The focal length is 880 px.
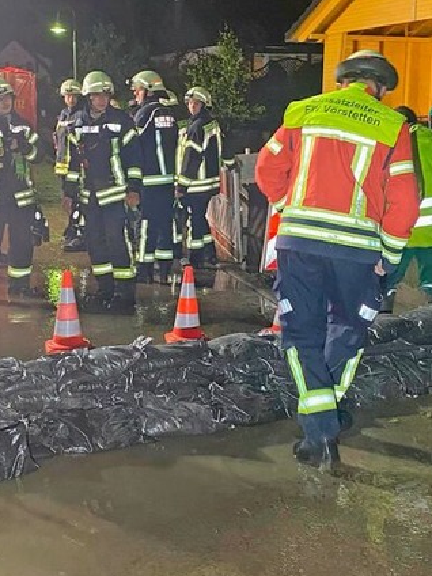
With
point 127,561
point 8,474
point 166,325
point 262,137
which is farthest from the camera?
point 262,137

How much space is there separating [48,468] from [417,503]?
174 centimetres

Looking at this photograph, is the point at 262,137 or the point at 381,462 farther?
the point at 262,137

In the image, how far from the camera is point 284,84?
27.2m

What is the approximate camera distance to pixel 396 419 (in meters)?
5.01

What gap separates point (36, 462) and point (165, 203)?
15.7 ft

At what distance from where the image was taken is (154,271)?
9196 mm

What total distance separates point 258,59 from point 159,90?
793 inches

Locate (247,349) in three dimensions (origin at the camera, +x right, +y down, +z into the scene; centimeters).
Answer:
(18, 35, 517)

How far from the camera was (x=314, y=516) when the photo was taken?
3921 millimetres

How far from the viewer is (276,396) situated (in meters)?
5.05

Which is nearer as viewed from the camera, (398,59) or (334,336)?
(334,336)

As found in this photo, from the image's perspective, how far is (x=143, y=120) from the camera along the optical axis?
28.5ft

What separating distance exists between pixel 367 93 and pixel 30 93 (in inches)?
757

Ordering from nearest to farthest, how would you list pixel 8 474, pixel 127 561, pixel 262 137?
pixel 127 561 → pixel 8 474 → pixel 262 137

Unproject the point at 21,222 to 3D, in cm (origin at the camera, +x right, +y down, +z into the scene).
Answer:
(-181, -61, 815)

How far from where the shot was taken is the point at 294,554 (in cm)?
360

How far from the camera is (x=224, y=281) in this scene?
29.2ft

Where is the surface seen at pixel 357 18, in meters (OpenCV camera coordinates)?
(2.84, -5.40, 17.49)

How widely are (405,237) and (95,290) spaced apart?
4717 millimetres

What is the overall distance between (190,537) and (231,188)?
6.65 m

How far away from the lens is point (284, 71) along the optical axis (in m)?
28.2

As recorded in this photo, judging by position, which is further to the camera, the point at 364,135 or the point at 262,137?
the point at 262,137
